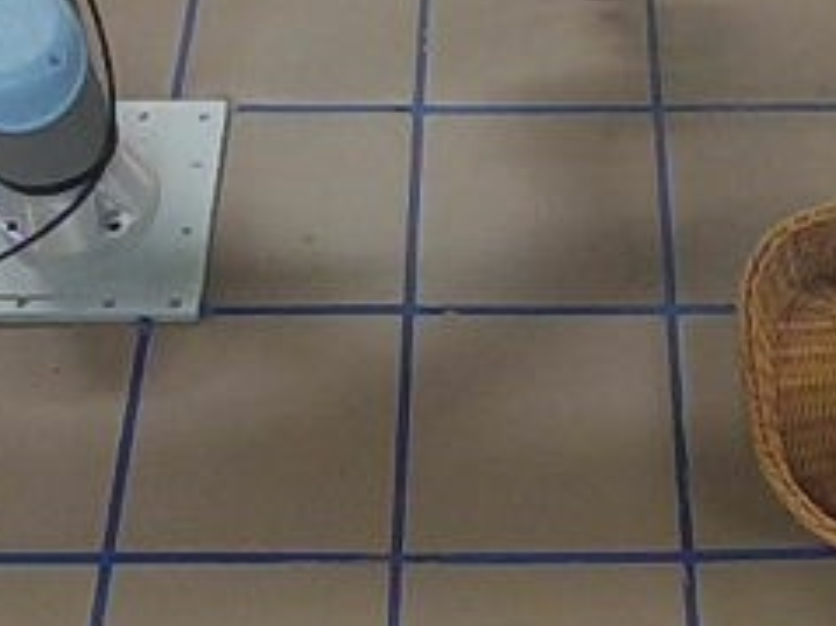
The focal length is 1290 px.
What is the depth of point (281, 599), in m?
1.046
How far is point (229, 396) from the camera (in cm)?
114.1
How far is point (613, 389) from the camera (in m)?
1.143
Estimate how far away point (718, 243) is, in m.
1.218
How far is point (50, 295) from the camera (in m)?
1.180
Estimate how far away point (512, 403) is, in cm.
113.3
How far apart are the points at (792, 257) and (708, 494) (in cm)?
23.3
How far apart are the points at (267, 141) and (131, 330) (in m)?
0.240
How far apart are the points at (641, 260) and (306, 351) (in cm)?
32.1
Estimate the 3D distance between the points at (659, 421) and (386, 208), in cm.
33.8
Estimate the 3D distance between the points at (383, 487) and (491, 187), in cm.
33.0
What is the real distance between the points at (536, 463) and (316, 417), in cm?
19.7
